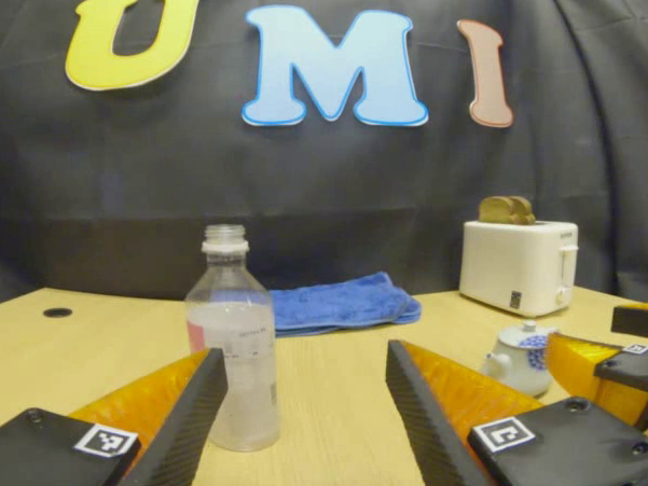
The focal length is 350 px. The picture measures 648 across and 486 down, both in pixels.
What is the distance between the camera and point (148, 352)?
1.383 feet

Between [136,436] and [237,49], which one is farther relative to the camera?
[237,49]

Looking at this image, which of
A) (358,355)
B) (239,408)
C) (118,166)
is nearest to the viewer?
(239,408)

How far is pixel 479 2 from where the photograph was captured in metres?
0.681

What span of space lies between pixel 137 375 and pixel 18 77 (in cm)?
88.8

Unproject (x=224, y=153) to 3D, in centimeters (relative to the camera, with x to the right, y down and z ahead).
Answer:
(-19.6, -19.8, 63.8)

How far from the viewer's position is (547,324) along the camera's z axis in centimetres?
45.9

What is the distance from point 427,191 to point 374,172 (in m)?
0.126

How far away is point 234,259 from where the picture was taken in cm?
23.5

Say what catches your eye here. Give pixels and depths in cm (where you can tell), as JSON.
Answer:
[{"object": "teapot", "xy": [519, 355], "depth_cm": 27.6}, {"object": "clear uncapped water bottle", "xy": [236, 346]}]

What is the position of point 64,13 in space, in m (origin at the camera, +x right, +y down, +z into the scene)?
(-0.701, -0.682, 0.524)

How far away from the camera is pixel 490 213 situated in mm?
630

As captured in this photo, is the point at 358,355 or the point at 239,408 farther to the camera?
the point at 358,355

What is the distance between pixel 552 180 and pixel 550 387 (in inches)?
26.27

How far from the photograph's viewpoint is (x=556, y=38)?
0.674 m

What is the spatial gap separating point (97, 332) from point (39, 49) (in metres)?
0.830

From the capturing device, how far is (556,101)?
2.341ft

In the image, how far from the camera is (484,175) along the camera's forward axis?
72.1 cm
